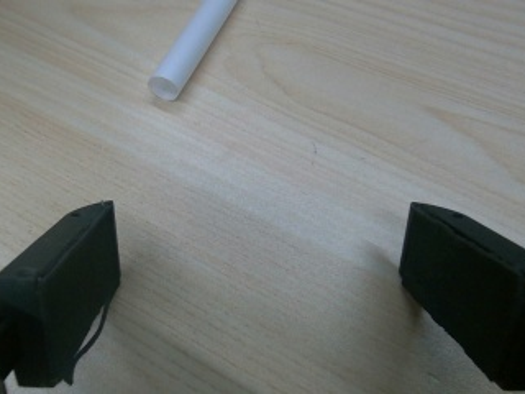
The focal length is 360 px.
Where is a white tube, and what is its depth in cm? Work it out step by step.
Location: (192, 45)
Edge pixels: (180, 37), (204, 53)
Apparent size = √((204 − 180)² + (53 − 37)²) = 29 px
Physical size ≈ 1.1 cm
Depth = focal length × physical size ÷ apparent size = 360 × 1.1 ÷ 29 = 13.7 cm
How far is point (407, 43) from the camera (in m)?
0.148
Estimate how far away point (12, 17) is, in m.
0.158
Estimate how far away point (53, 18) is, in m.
0.158
